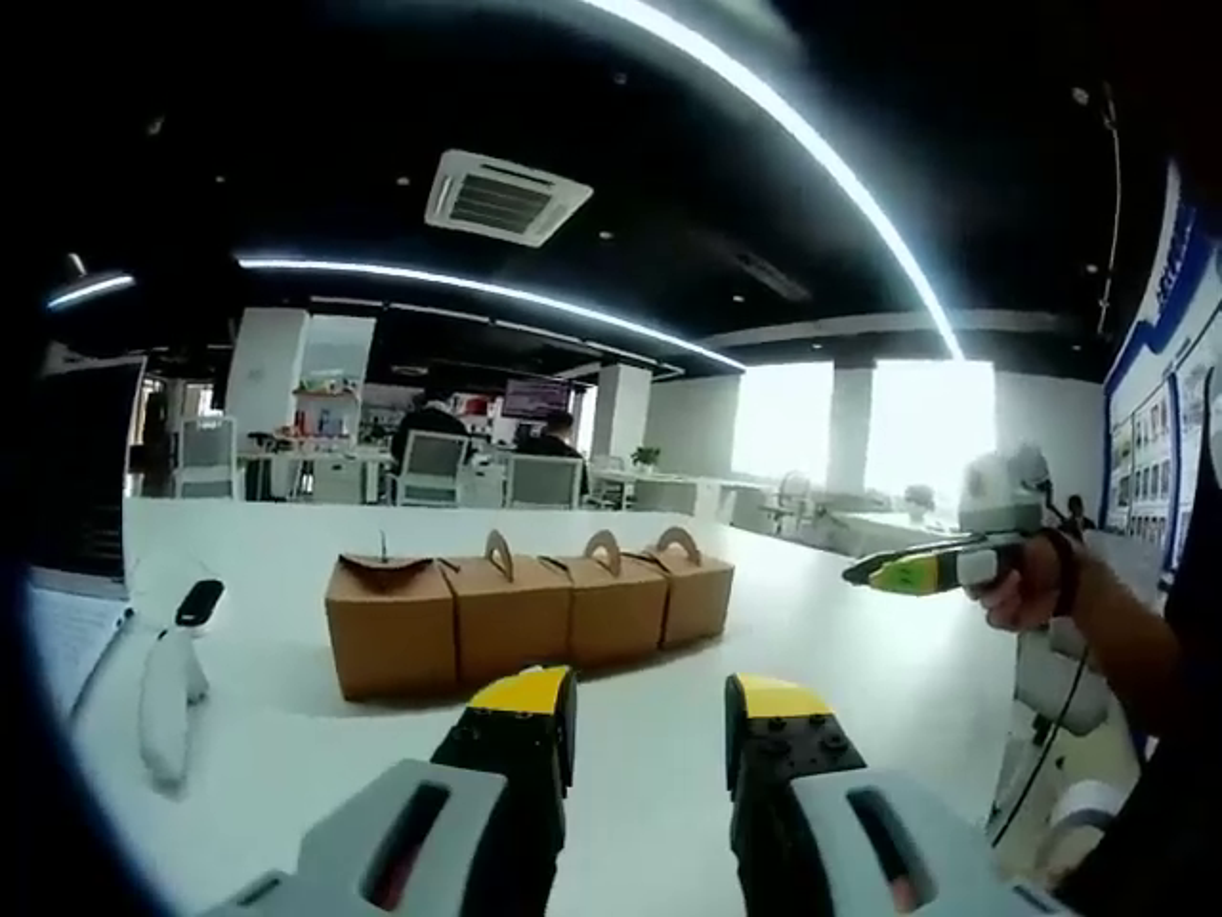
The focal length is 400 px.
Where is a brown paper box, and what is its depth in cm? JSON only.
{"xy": [617, 612], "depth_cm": 34.9}
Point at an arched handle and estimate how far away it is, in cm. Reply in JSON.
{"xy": [604, 543], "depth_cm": 39.3}
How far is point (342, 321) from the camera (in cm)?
292.0
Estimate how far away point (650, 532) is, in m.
1.063
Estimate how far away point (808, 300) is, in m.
3.379
